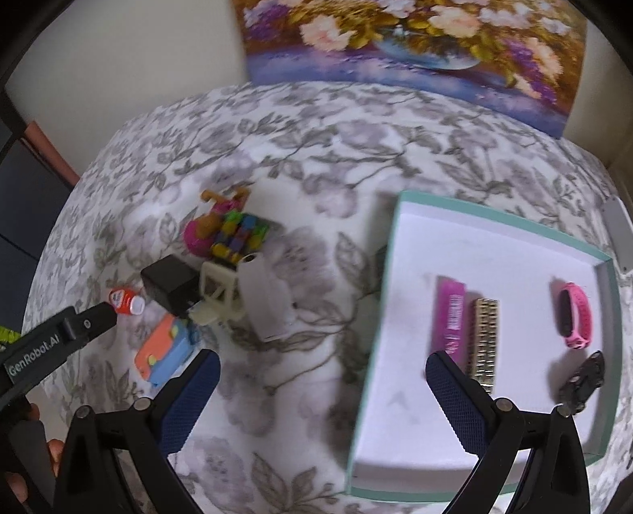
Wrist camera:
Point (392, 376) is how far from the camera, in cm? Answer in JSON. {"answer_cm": 15.6}
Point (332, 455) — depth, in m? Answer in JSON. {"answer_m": 0.137}
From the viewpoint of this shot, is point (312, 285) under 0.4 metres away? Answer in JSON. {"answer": true}
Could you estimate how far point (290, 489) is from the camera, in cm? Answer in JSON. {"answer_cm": 12.5}
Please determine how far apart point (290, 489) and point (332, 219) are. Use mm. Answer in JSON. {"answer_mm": 233}
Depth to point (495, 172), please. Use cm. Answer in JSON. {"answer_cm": 22.4}
